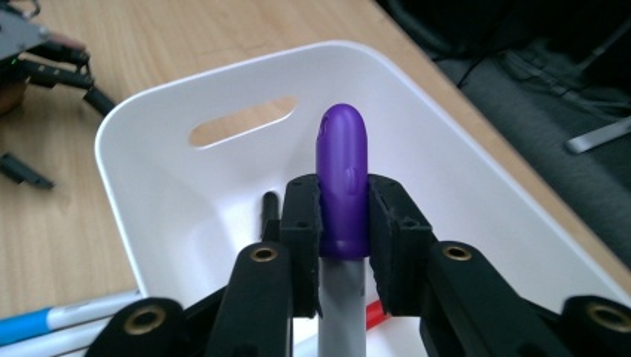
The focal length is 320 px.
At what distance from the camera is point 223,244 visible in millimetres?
279

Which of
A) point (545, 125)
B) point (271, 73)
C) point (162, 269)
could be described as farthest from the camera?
point (545, 125)

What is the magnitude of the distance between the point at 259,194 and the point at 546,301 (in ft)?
0.749

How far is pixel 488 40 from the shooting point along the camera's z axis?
59.46 inches

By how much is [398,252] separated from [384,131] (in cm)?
17.9

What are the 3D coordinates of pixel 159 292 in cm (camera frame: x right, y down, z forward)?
(-6.9, 5.1, 14.4)

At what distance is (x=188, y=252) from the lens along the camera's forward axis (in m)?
0.264

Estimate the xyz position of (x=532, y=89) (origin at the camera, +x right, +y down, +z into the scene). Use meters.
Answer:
(1.100, -0.450, 1.628)

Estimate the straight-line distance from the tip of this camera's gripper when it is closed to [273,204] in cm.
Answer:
18.8

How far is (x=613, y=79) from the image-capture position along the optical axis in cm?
169.3

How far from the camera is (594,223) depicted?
124.3cm

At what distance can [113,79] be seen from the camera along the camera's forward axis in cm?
35.8

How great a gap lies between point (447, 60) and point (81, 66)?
1694 millimetres

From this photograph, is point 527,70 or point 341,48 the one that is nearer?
point 341,48

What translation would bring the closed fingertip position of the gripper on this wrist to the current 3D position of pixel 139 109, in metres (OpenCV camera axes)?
(-0.102, -0.043, 0.058)

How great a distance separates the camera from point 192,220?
27.1cm

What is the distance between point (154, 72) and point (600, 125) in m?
1.985

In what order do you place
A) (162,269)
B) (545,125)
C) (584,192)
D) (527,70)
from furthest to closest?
(527,70), (545,125), (584,192), (162,269)

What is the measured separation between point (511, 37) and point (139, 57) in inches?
71.22

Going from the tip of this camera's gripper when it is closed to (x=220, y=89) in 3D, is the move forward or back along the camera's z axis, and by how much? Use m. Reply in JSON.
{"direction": "forward", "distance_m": 0.083}

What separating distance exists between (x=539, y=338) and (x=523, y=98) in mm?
1872

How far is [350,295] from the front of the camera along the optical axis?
9.4 cm

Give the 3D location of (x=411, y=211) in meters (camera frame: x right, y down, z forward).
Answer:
(0.024, 0.008, 0.081)

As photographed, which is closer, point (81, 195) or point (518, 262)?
point (518, 262)

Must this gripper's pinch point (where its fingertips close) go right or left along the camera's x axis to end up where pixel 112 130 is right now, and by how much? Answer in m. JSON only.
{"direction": "left", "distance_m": 0.109}

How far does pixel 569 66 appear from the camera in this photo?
1.802 metres

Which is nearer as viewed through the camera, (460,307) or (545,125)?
(460,307)
